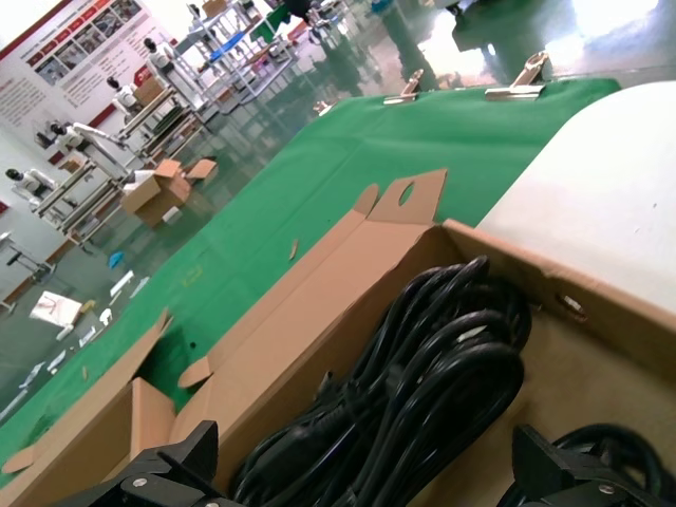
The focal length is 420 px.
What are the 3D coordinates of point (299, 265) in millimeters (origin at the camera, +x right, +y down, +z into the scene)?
(-47, 11, 481)

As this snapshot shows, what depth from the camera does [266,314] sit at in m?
0.448

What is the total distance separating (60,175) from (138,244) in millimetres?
3294

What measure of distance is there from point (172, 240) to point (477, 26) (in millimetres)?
2975

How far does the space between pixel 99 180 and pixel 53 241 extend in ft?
4.011

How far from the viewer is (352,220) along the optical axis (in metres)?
0.476

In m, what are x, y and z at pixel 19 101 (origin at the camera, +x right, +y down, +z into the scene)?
(-4.660, -2.243, 5.945)

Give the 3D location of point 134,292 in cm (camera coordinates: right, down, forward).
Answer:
(-164.7, 28.7, 330.0)

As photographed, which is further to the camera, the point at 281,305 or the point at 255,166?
the point at 255,166

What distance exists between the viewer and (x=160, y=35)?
637.0 centimetres

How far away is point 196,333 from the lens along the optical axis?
53.0 centimetres

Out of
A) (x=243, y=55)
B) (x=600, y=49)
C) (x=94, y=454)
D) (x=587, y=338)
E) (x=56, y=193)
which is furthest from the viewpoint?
(x=243, y=55)

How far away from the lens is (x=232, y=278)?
1.892 ft

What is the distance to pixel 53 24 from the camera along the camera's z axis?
5.845 m

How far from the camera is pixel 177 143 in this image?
21.413ft

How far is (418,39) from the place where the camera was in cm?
353.2

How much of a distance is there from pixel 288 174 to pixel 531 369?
22.28 inches

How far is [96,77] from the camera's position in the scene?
245.04 inches

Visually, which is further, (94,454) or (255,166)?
(255,166)

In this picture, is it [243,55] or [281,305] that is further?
[243,55]

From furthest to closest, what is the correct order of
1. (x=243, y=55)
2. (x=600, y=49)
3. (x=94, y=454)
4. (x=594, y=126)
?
(x=243, y=55) → (x=600, y=49) → (x=94, y=454) → (x=594, y=126)

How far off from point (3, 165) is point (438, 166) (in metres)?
7.581

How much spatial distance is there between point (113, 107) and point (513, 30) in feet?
20.116
